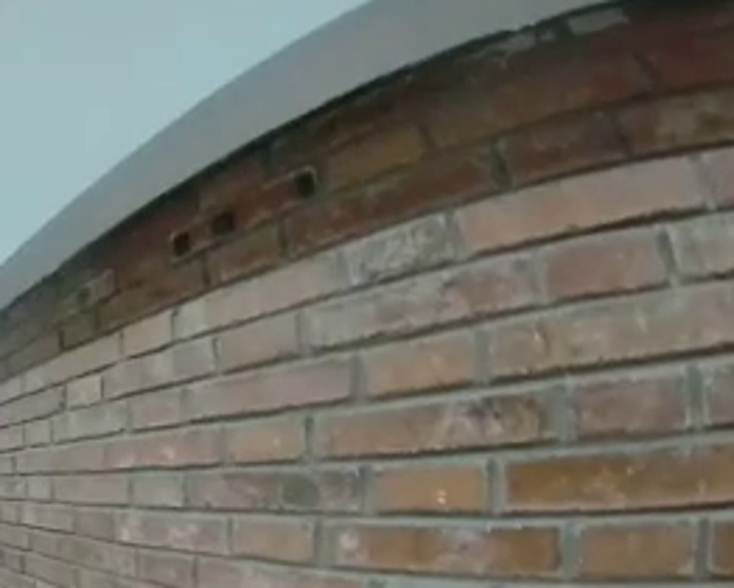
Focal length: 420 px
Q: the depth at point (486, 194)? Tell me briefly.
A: It's roughly 18.0 inches from the lens.
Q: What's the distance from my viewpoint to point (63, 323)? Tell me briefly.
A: Its depth is about 25.6 inches.
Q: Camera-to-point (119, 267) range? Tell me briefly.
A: About 24.4 inches.
